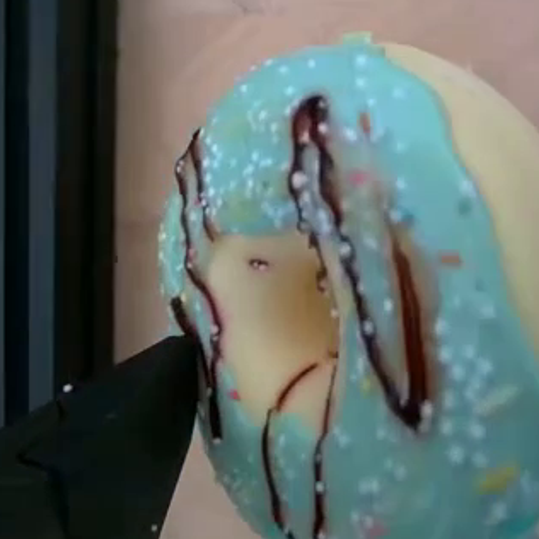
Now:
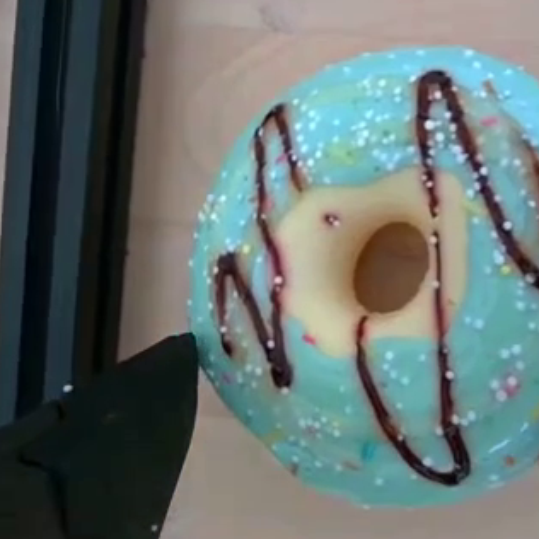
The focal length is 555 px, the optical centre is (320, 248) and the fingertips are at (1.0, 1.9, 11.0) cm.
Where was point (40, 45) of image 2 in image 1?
[3, 58]
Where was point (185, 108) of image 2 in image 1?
[161, 105]
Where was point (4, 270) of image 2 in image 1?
out of view
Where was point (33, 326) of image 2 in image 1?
[16, 333]
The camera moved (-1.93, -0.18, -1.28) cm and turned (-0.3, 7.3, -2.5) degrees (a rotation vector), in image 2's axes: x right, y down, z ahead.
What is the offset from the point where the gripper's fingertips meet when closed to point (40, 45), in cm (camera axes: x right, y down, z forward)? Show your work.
In image 1: (3, 58)
Lens distortion: small
Corrected for the turn = (3, 58) rotated by (0.3, -7.3, 2.5) degrees = (-90, 22)
Disparity in x = -90 - 40 = -130 px
Pixels from centre = -90 - 320 = -410 px
Depth = (focal length * move right - pixels from centre * move ahead) / disparity = (555 * (-1.93) - (-410) * (-1.28)) / (-130) = (-1071.15 - 524.8) / (-130) = -1595.95 / (-130) = 12.3 cm
Right of the camera = (x - centre x) * depth / focal length = (40 - 320) * 12.3 / 555 = -6.2 cm
Down from the camera = (y - centre y) * depth / focal length = (45 - 248) * 12.3 / 555 = -4.5 cm
Offset = (right, down, depth) - fingertips = (-6.2, -4.5, 12.3) - (1.0, 1.9, 11.0) = (-7.2, -6.4, 1.3) cm
Between the fingers? no
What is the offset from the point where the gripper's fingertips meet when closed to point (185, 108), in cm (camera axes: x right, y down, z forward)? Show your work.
In image 1: (161, 105)
Lens distortion: small
Corrected for the turn = (161, 105) rotated by (0.3, -7.3, 2.5) degrees = (88, 87)
Disparity in x = 88 - 185 = -97 px
Pixels from centre = 88 - 320 = -232 px
Depth = (focal length * move right - pixels from centre * move ahead) / disparity = (555 * (-1.93) - (-232) * (-1.28)) / (-97) = (-1071.15 - 296.96) / (-97) = -1368.11 / (-97) = 14.1 cm
Right of the camera = (x - centre x) * depth / focal length = (185 - 320) * 14.1 / 555 = -3.4 cm
Down from the camera = (y - centre y) * depth / focal length = (108 - 248) * 14.1 / 555 = -3.6 cm
Offset = (right, down, depth) - fingertips = (-3.4, -3.6, 14.1) - (1.0, 1.9, 11.0) = (-4.4, -5.5, 3.1) cm
Between the fingers? no
